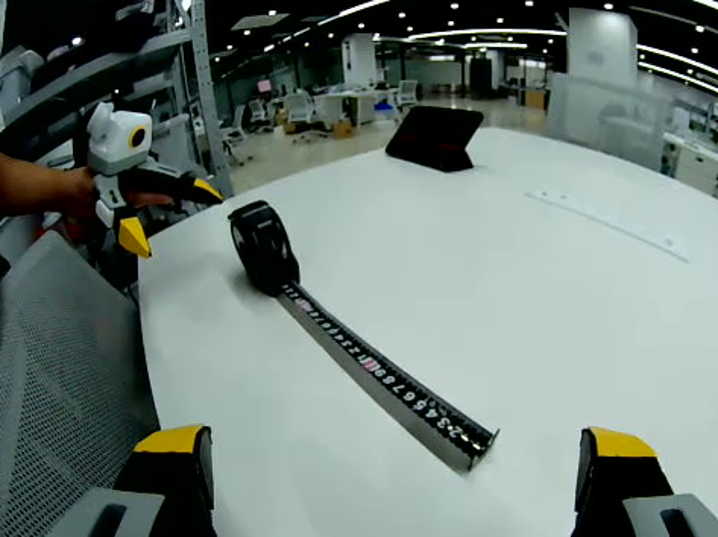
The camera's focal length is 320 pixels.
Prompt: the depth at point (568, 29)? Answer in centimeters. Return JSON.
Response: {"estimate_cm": 317.4}

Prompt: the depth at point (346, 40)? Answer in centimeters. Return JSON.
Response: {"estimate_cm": 491.4}

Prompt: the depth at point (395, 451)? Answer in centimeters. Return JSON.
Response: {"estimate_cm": 17.4}

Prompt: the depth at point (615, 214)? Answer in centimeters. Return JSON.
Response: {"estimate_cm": 37.7}

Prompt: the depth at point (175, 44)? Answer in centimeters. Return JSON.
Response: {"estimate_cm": 71.5}

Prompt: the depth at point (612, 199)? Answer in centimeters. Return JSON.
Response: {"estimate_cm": 41.8}

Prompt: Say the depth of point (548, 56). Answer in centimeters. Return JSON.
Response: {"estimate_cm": 417.5}

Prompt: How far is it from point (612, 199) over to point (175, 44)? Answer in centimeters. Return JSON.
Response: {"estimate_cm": 123.0}

